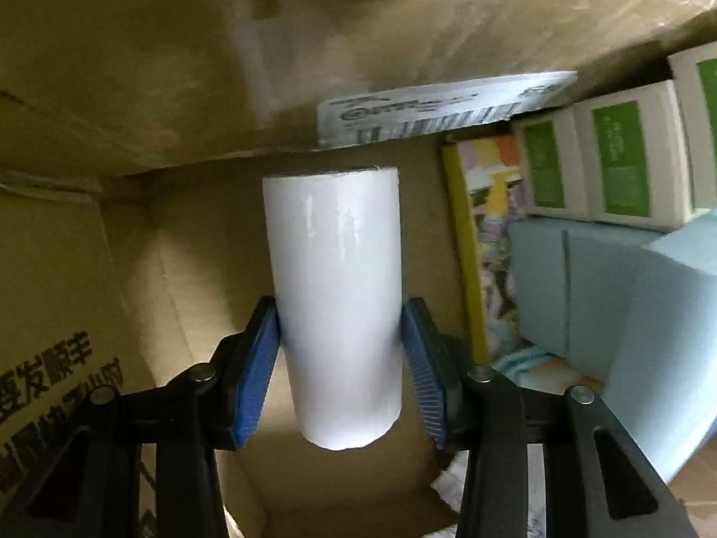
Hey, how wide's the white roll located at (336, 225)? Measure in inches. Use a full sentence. To fit around the white roll located at (336, 225), the fingers should spread 1.5 in.
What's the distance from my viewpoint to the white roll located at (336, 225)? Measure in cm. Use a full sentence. The white roll located at (336, 225) appears at a camera distance of 9.3 cm.
